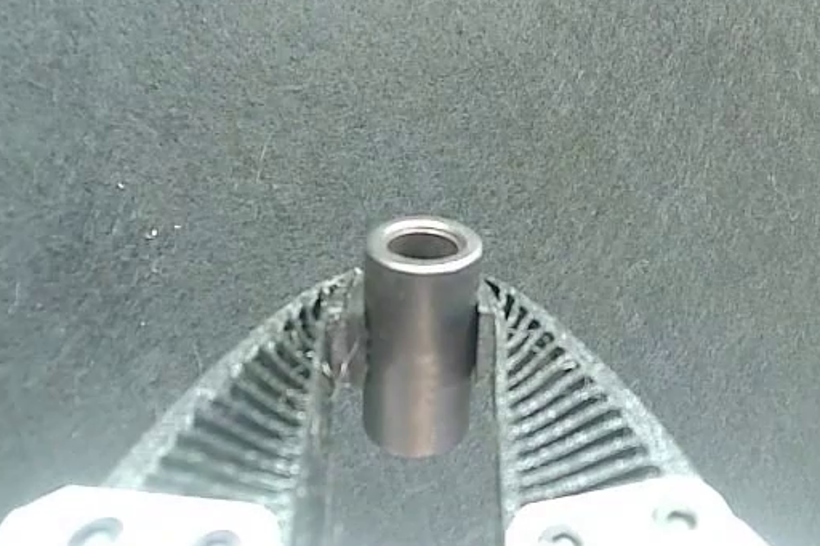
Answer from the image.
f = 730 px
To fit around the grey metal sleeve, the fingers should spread two centimetres.
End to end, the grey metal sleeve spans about four centimetres.
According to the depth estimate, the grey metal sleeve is twelve centimetres from the camera.
